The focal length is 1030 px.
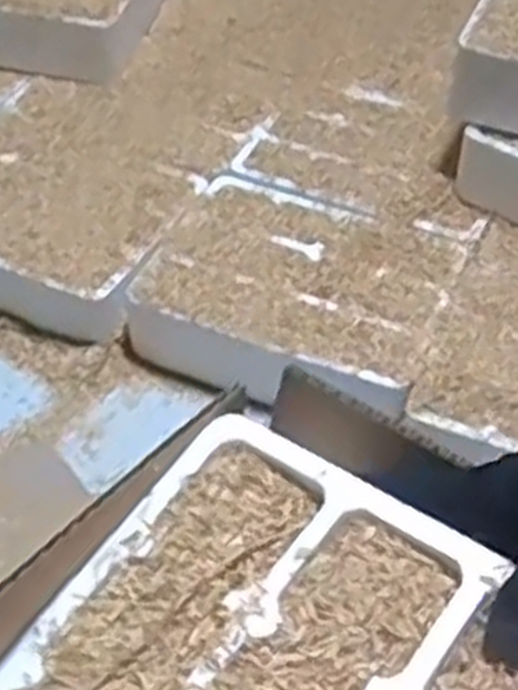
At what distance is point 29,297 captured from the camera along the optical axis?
85.1 centimetres

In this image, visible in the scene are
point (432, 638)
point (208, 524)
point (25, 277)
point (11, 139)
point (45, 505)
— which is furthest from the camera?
point (11, 139)

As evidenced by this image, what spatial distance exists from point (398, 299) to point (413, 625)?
19.65 inches

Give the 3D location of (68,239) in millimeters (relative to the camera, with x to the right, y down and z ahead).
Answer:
(-158, -89, 863)

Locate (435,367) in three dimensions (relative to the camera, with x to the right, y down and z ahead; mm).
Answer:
(134, 17, 771)

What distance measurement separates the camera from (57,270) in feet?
2.760

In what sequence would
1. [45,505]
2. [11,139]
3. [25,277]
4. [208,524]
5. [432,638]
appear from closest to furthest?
1. [432,638]
2. [208,524]
3. [45,505]
4. [25,277]
5. [11,139]

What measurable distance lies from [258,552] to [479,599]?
0.081m

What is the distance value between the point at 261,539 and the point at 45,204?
582 millimetres

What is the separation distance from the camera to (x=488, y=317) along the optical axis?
0.816 metres

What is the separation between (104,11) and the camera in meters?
0.994

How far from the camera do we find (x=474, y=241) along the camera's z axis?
87.9cm

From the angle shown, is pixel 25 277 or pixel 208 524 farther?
pixel 25 277

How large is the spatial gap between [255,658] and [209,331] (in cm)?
47.6

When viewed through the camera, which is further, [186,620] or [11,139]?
[11,139]

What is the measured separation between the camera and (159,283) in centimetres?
82.9

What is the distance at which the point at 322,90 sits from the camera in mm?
1032

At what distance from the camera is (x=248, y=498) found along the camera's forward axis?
385 millimetres

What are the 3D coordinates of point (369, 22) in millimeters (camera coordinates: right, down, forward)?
(123, -361, 1134)

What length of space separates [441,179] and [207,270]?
238mm

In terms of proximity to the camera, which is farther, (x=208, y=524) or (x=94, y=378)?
(x=94, y=378)

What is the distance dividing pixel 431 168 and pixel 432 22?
0.283m

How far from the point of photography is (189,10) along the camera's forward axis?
110.1cm
